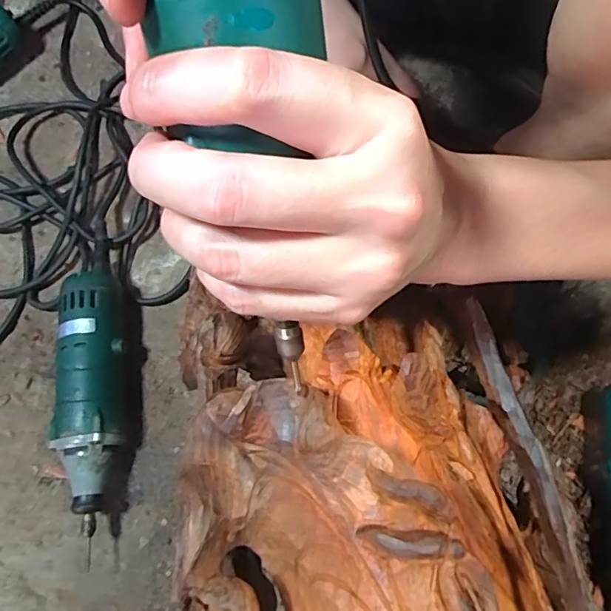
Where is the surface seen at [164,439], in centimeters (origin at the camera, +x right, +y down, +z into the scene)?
(-12.2, 11.6, 44.2)

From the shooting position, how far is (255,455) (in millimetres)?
223

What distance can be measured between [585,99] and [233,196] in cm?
19.7

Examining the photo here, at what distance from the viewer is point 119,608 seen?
40.3 centimetres

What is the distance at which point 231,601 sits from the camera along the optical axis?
0.19 metres

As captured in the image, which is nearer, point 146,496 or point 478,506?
point 478,506

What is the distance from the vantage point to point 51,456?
1.436 ft

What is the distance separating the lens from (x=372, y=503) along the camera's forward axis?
0.634 feet

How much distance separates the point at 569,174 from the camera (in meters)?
0.21

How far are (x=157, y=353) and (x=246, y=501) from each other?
0.27 m

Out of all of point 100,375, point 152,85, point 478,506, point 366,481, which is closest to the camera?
point 152,85

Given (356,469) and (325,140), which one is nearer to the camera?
(325,140)

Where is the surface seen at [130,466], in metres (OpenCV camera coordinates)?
(-0.149, 0.137, 0.433)

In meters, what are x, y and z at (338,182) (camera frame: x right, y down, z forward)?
(0.009, -0.033, 0.135)

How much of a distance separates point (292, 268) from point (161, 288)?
37.0 cm

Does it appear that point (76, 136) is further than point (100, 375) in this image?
Yes

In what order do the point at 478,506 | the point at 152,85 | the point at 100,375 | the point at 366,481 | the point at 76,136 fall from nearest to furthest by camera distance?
the point at 152,85, the point at 366,481, the point at 478,506, the point at 100,375, the point at 76,136

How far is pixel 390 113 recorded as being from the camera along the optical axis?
0.14m

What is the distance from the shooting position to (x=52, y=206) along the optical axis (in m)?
0.50

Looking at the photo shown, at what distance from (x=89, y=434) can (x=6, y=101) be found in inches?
15.62

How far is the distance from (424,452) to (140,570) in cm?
30.2

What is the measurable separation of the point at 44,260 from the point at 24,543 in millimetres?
252

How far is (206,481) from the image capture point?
0.22m
